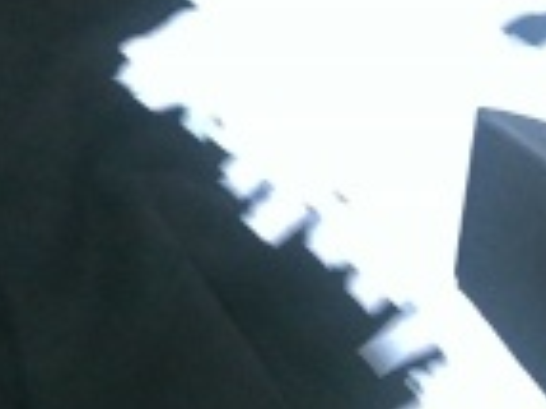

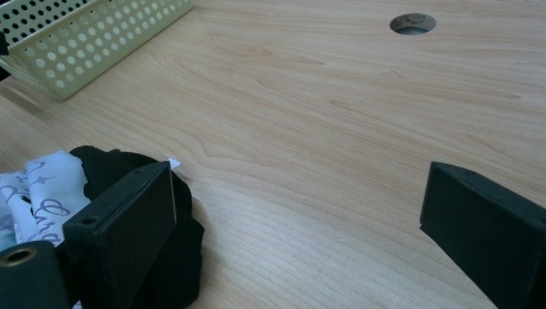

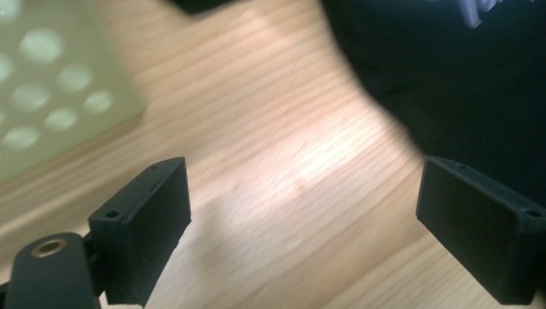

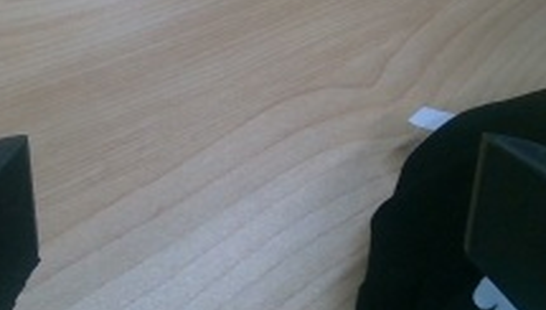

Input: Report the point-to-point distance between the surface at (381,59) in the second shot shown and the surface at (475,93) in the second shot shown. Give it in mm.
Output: 94 millimetres.
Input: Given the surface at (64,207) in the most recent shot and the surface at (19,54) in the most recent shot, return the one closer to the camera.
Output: The surface at (64,207) in the most recent shot.
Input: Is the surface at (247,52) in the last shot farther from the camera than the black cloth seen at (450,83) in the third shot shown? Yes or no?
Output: Yes.
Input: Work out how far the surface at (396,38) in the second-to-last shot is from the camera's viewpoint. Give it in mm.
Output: 160 millimetres.
